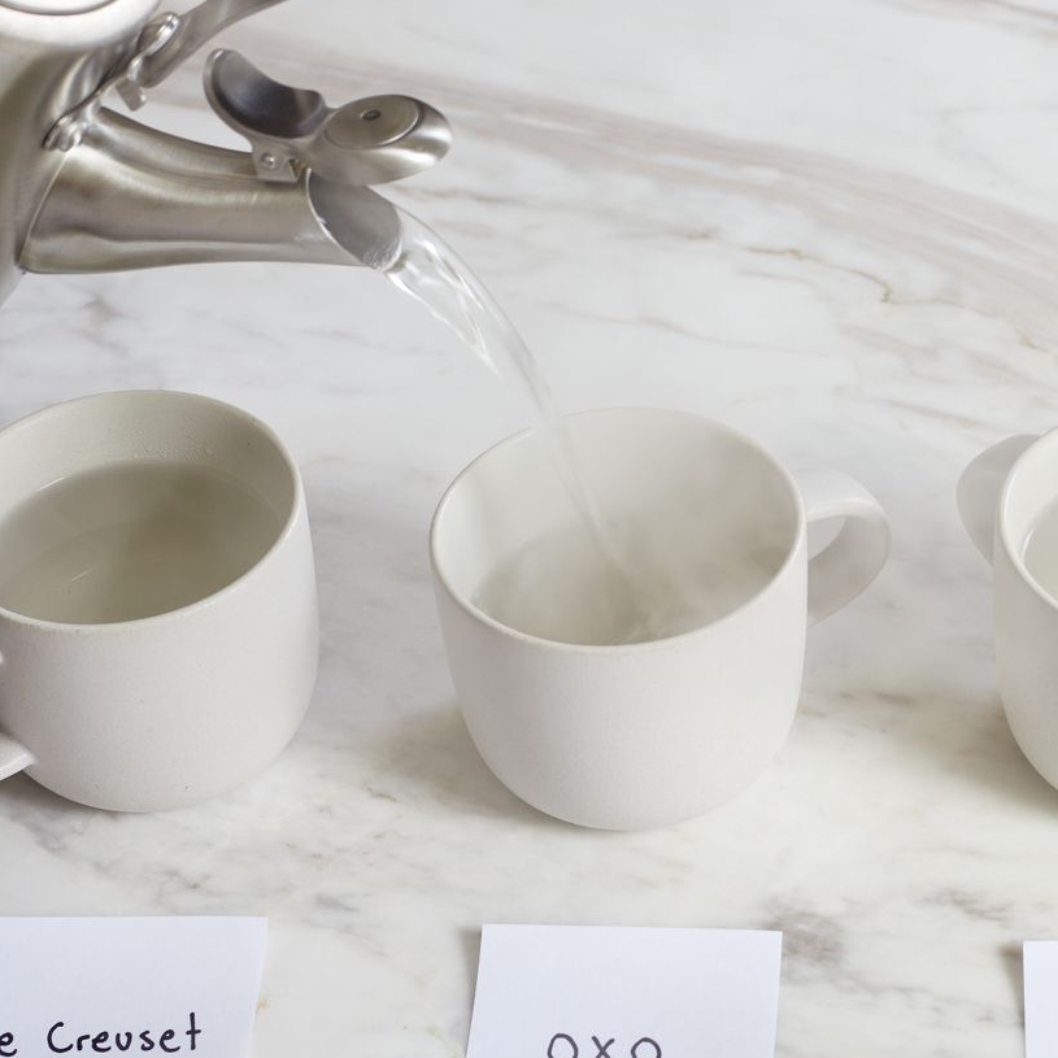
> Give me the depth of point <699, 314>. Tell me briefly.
Along the camera's viewing axis, point <699, 314> is 88.3 centimetres out.
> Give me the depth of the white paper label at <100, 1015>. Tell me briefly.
Along the camera's viewing axis, the white paper label at <100, 1015> is 69.9 centimetres out.
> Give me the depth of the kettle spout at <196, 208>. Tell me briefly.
Along the camera's viewing axis, the kettle spout at <196, 208> is 67.8 centimetres out.
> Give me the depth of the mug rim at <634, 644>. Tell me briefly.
Along the camera's viewing axis, the mug rim at <634, 644> is 69.7 centimetres out.
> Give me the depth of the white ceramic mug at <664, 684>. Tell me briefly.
Along the camera's viewing axis, the white ceramic mug at <664, 684> is 68.0 centimetres out.
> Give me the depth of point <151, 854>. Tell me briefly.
Along the camera's viewing axis, point <151, 854> is 73.4 centimetres out.
